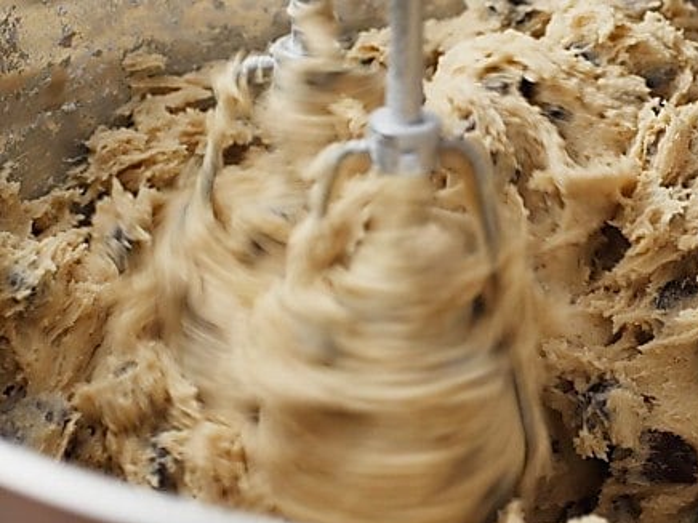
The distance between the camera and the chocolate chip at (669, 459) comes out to 31.7 cm.
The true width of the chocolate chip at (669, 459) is 1.2 cm.
